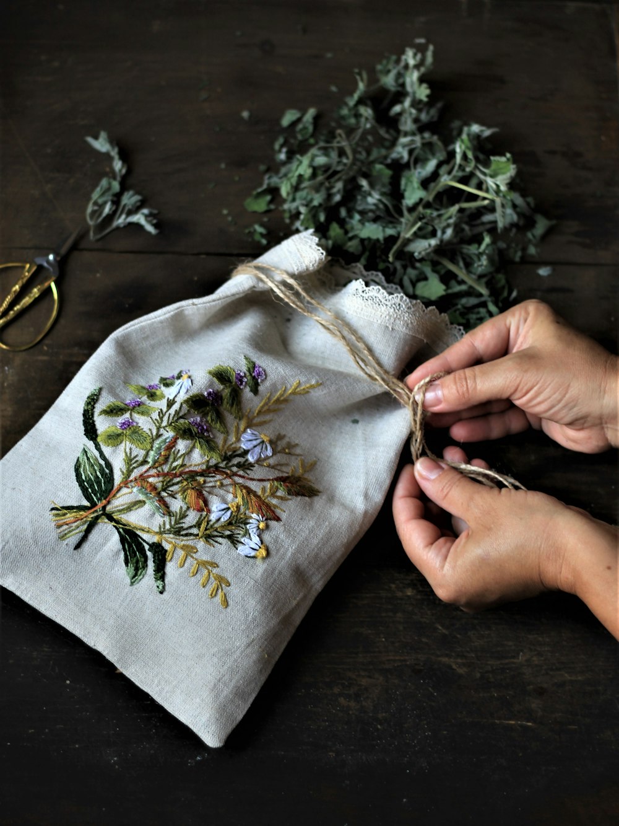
**Question:** How far away from the viewer does the jute twine cord sit? Round it. Don't use digits.
**Answer:** fifty-four centimetres

